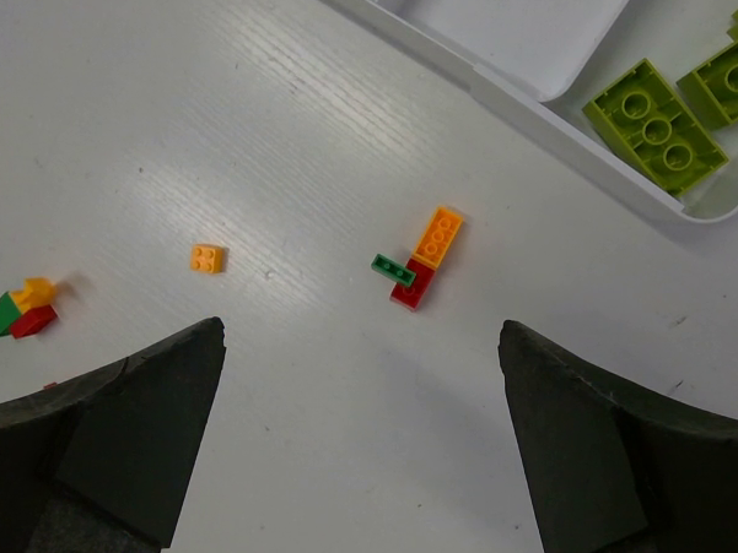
### Can you tell how far the surface at (537, 266) is from the camera? (Unit: inches) Answer in JSON.
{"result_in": 10.6}

### So how far away from us is the surface at (453, 315) in this picture? (Unit: inches) Answer in JSON.
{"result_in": 11.1}

### Judging from the image, how far is the surface at (87, 358) from the surface at (453, 315)? (Unit: inches) Answer in JSON.
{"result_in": 9.8}

### Tell me how far into the scene the surface at (427, 364) sits, measured from the camera. (Unit: inches) Answer in JSON.
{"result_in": 11.3}

### Distance of the surface at (87, 358) from camera < 10 inches? Answer in JSON.
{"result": false}

### Could you estimate how far the surface at (647, 251) is from the camera? (Unit: inches) Answer in JSON.
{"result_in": 10.1}

